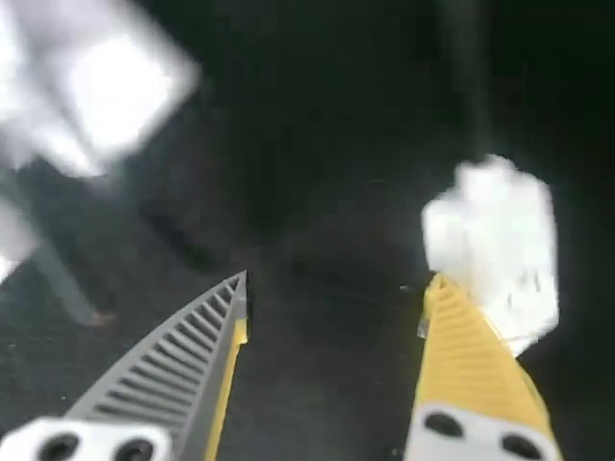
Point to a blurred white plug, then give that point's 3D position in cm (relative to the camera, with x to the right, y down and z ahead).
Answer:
[493, 246], at (6.2, 0.7, 13.8)

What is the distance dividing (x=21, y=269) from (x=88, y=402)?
74mm

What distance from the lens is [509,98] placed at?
0.117m

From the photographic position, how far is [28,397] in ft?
0.528

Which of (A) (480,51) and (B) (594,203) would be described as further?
(B) (594,203)

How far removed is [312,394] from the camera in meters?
0.166

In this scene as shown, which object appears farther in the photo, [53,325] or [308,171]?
[53,325]

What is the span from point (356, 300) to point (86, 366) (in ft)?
0.322

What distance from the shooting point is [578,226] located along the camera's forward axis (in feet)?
0.448

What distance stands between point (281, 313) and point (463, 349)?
67mm

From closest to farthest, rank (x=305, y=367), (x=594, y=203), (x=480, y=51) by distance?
(x=480, y=51) < (x=594, y=203) < (x=305, y=367)

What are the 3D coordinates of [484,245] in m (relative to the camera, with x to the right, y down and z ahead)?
(0.059, 0.007, 0.138)

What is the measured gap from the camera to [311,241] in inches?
5.32

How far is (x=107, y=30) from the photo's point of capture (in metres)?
0.105

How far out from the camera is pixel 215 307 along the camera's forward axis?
11.3cm

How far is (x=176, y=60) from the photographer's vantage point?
0.357ft

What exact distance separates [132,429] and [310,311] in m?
0.083

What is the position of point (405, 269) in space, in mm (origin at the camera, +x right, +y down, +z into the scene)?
(36, 15, 142)
